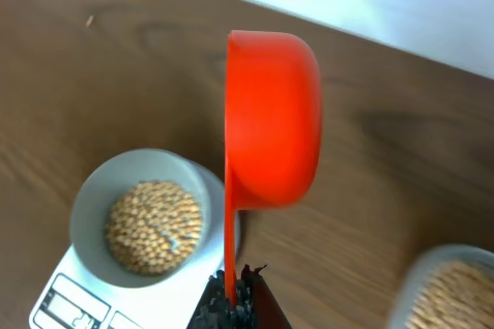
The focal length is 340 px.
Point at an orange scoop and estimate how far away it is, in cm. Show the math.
Location: (272, 77)
Edge pixels: (224, 167), (315, 168)
Size in the image = sqrt((315 - 224)**2 + (168 - 167)**2) = 91 px
Actual size ~ 2.9 cm
Distance = focal length * actual size / size in the image = 340 * 2.9 / 91 = 10.8 cm
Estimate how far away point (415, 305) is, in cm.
25.2
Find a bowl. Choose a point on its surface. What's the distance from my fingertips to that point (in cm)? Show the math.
Where the fingertips would meet: at (226, 307), depth ~ 9.5 cm
Bowl: at (143, 165), depth ~ 30.8 cm
Ahead = object depth - fingertip depth = 30.8 - 9.5 = 21.3 cm
Right of the fingertips ~ -7.6 cm
Down from the fingertips ~ -5.3 cm
Distance = sqrt(ahead**2 + right**2 + down**2) = sqrt(21.3**2 + (-7.6)**2 + (-5.3)**2) = 23.2 cm
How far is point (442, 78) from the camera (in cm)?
37.7
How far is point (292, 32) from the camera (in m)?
0.421
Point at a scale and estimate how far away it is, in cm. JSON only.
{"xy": [113, 326], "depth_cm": 31.5}
